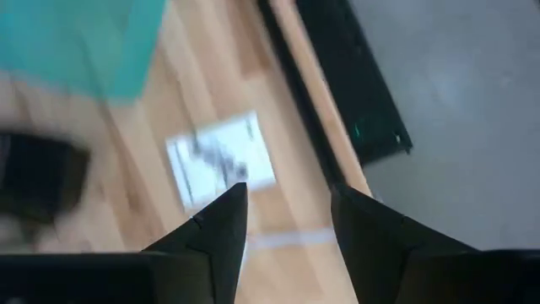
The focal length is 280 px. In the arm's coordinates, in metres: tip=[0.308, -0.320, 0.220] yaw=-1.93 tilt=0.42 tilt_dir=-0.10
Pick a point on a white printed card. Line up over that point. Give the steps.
White printed card: at (221, 165)
Spot straight below the gripper: (298, 175)
Error right in the picture: about -0.090 m
Error up in the picture: about 0.012 m
Picture right, in the arm's axes = (cos(yaw), sin(yaw)) = (cos(-1.93), sin(-1.93)) = (-0.352, -0.936)
Picture up, in the arm's axes = (-sin(yaw), cos(yaw)) = (0.936, -0.352)
Move = error right * picture right + error up * picture up = -0.090 * (-0.352, -0.936) + 0.012 * (0.936, -0.352) = (0.043, 0.080) m
New position = tip + move = (0.308, -0.320) + (0.043, 0.080) = (0.351, -0.240) m
Distance to move = sqrt(0.043^2 + 0.080^2) = 0.091 m
Lined up before the move (within 0.02 m)? 0.091 >= 0.02, so no
